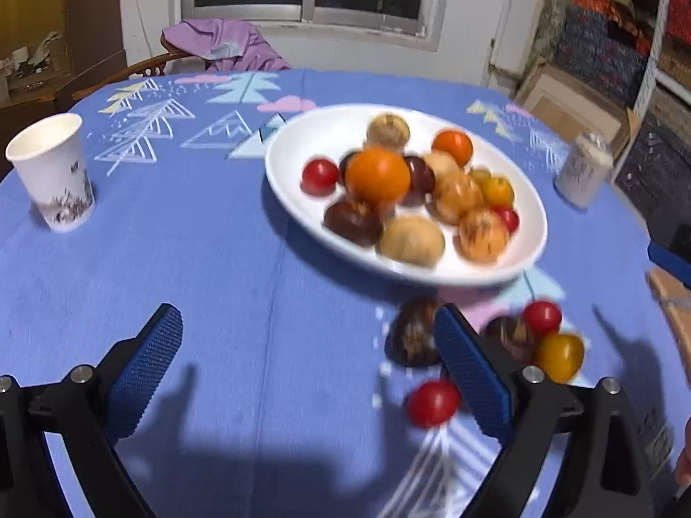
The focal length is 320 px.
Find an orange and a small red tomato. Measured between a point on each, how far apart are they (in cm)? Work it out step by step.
Orange: pixel (377, 171), depth ≈ 21.6 cm
Small red tomato: pixel (318, 179), depth ≈ 24.8 cm
Offset in the image plane ≈ 3.9 cm
Depth offset = 24.8 - 21.6 = 3.2 cm
Straight-line distance = √(offset in the image plane² + depth offset²) = √(3.9² + 3.2²) = 5.0 cm
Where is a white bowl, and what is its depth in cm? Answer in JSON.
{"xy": [327, 131], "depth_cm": 32.7}
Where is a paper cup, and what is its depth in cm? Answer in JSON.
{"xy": [46, 155], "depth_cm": 17.1}
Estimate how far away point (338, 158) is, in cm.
31.4
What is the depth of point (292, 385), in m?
0.155
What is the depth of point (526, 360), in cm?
14.7
